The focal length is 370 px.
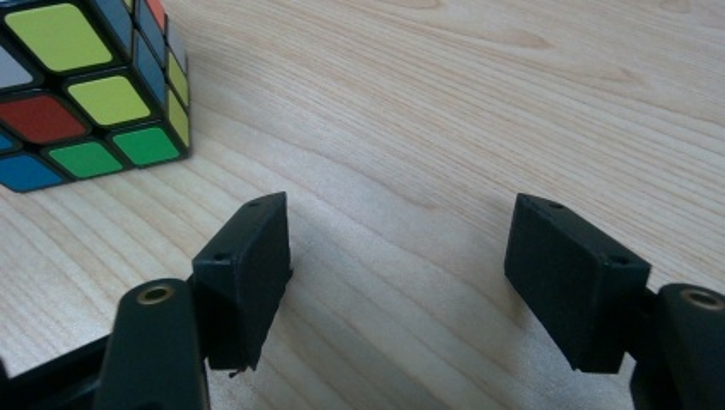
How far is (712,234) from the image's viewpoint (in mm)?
110

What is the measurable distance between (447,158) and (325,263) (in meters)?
0.054

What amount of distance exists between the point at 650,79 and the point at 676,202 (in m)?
0.056

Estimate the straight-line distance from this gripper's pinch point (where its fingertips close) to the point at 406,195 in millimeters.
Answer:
14

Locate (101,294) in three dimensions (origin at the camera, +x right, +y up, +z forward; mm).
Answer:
(-72, -25, 102)

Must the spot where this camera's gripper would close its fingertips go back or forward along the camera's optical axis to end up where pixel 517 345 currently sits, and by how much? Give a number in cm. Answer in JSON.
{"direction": "back", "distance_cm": 1.7}

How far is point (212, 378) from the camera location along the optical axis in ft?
0.286

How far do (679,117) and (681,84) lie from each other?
0.059ft

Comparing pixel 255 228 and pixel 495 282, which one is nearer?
pixel 255 228

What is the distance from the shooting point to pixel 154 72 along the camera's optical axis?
0.344 feet

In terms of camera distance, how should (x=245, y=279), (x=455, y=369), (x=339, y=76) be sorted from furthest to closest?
(x=339, y=76)
(x=455, y=369)
(x=245, y=279)

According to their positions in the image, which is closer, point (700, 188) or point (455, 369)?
point (455, 369)

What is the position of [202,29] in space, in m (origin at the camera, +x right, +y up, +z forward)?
(-0.068, 0.076, 0.159)

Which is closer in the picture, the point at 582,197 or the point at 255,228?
the point at 255,228

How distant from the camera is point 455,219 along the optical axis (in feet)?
0.371

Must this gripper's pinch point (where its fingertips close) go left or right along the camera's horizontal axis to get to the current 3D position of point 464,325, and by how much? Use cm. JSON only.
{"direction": "right", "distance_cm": 1.8}

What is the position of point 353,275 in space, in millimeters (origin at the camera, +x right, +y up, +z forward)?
(-2, -20, 105)

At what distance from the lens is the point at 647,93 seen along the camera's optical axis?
5.45 inches

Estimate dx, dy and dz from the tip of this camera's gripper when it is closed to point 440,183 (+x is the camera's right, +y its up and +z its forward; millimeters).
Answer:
(16, 16, 7)

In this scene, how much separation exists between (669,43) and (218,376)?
0.671 feet

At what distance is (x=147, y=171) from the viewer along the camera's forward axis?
12.3cm

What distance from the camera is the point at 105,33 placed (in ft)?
0.275

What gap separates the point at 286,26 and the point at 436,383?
14.8 cm

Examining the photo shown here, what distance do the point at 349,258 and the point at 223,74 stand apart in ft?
0.302

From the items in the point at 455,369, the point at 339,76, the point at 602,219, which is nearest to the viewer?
the point at 455,369

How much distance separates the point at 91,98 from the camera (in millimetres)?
95

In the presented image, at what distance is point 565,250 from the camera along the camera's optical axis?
7.3cm
